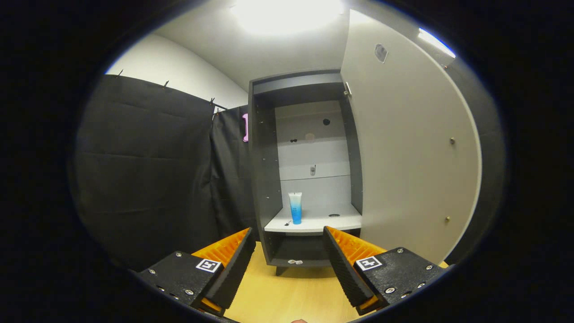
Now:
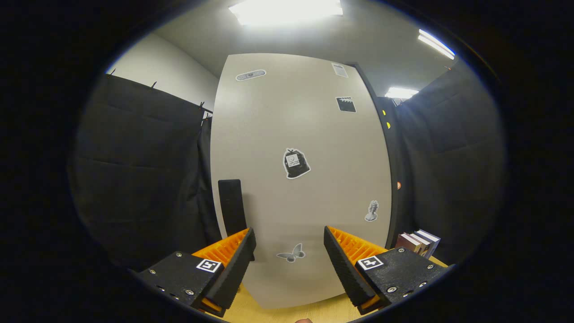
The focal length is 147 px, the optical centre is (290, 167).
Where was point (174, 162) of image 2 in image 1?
[189, 153]
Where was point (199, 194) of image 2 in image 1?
[212, 181]
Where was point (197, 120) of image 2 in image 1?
[209, 115]
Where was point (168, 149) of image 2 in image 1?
[183, 142]
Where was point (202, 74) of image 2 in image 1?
[210, 71]
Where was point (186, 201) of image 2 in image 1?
[200, 188]
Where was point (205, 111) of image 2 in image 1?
[216, 106]
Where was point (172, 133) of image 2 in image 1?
[186, 127]
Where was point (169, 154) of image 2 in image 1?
[184, 146]
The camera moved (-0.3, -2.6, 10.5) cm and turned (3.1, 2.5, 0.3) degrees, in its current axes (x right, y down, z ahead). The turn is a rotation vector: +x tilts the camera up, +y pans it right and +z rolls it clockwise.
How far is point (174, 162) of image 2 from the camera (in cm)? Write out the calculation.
Same point in image 1: (189, 153)
Lens distortion: too large to triangulate
Estimated depth ≈ 79.0 cm
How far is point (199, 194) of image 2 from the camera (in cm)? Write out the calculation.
Same point in image 1: (212, 181)
Lens distortion: too large to triangulate
Estimated depth ≈ 91.1 cm
